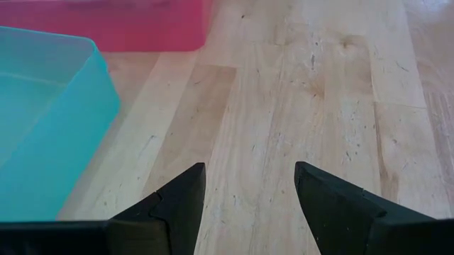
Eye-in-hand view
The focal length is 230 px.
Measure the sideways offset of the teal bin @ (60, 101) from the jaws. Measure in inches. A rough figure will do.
left: 5 in
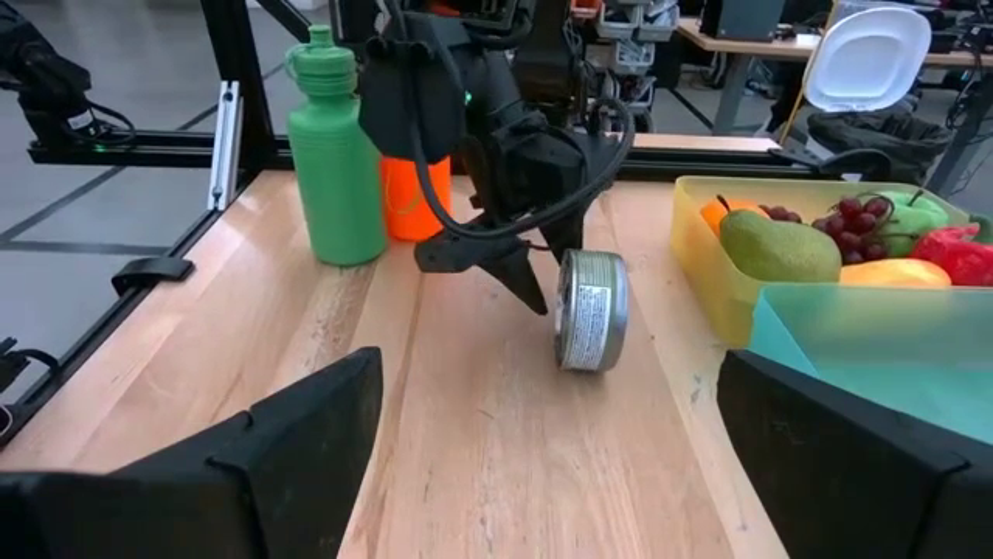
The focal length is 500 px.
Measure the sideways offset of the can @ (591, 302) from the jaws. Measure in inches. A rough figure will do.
right: 2 in
